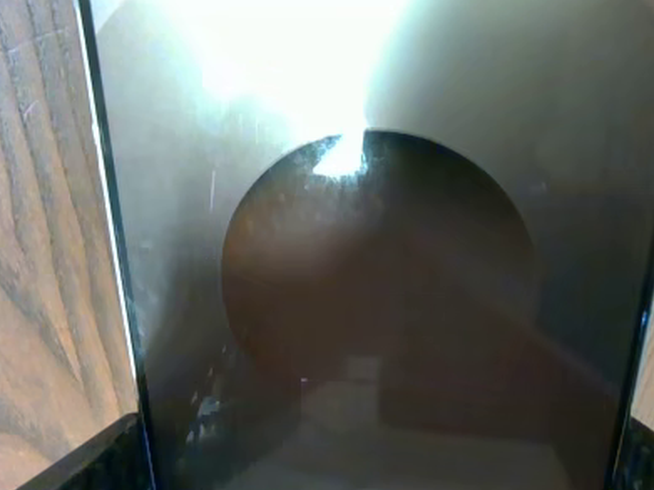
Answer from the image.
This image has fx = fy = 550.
Input: Depth-wise, pixel 539,248 or pixel 10,198: which comes first?
[A] pixel 539,248
[B] pixel 10,198
Output: [A]
Input: Depth-wise, pixel 66,127 or pixel 639,149: which comes first?
[A] pixel 66,127
[B] pixel 639,149
Output: [B]
Input: For this image, determine the depth of pixel 337,199.
[A] 122 millimeters
[B] 30 millimeters
[C] 48 millimeters
[D] 76 millimeters
Output: [D]
Input: Is the separation between pixel 440,450 and the camera under 30 millimeters?
[A] Yes
[B] No
Output: [B]
Input: Range to pixel 112,136?
[A] 79 millimeters
[B] 163 millimeters
Output: [A]
Input: Now find how far pixel 440,450 is from pixel 639,149.
[A] 54 millimeters
[B] 94 millimeters
[C] 165 millimeters
Output: [A]
